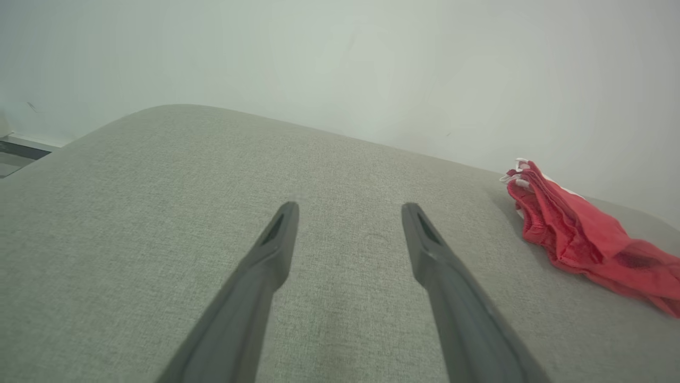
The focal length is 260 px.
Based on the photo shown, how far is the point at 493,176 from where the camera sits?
420 millimetres

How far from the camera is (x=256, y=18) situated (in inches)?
19.57

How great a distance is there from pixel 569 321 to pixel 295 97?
1.916 feet

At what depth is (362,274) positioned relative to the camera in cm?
20.4

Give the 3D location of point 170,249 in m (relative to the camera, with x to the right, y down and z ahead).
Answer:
(-0.129, 0.036, 0.189)

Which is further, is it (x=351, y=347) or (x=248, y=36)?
(x=248, y=36)

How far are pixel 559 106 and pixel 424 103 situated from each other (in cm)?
30.6

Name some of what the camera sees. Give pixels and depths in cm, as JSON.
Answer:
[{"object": "grey fabric tabletop", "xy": [159, 175], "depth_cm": 25.0}]

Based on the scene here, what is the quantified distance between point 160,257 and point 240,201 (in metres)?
0.08

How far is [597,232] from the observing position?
23.2 centimetres

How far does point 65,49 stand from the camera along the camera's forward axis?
1.740 feet

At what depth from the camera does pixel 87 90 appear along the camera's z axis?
58.1cm

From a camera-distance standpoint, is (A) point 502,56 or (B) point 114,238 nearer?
(B) point 114,238

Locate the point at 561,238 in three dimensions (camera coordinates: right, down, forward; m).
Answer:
(0.217, 0.036, 0.247)

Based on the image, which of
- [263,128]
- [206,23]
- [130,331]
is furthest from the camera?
[206,23]

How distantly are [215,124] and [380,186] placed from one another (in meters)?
0.26

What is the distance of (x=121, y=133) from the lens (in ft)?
1.01

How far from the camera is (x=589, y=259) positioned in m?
0.23
